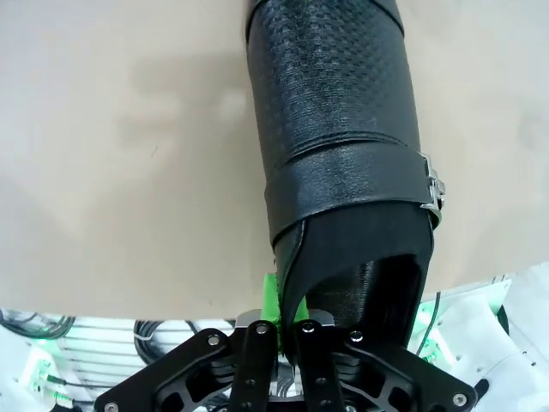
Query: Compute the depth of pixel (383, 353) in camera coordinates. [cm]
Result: 9.0 cm
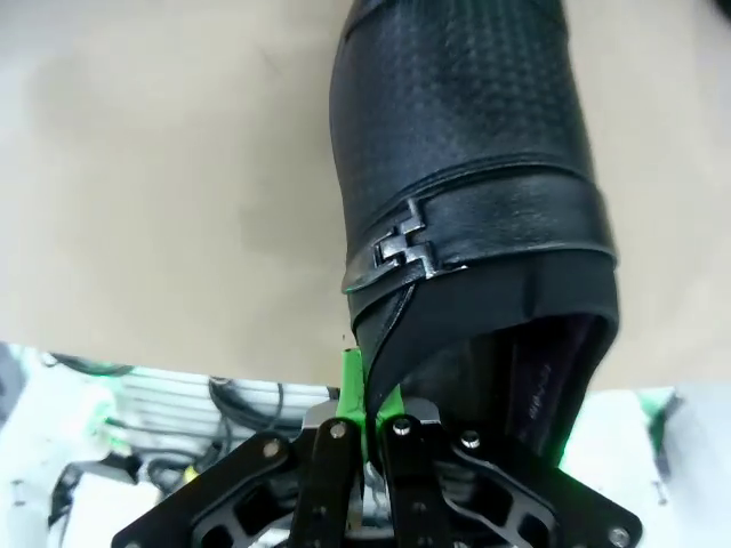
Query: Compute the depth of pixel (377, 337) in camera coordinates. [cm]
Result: 10.7 cm
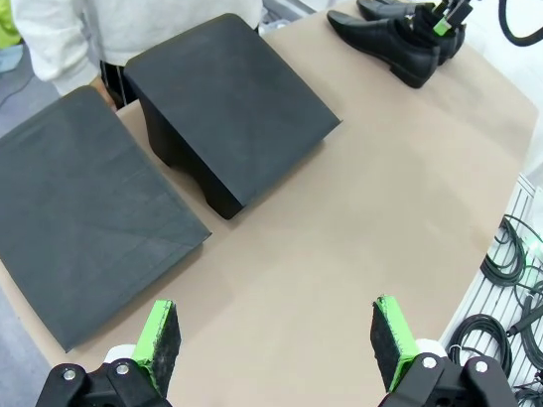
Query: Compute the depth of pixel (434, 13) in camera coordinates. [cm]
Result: 62.8 cm
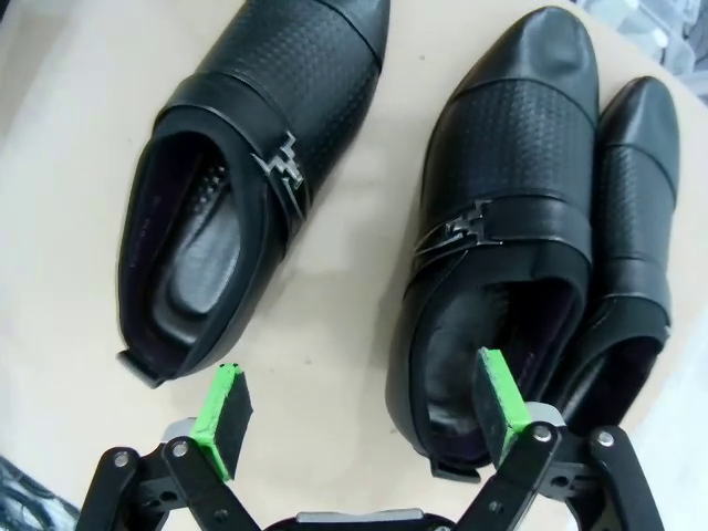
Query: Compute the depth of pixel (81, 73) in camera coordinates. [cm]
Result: 21.7 cm
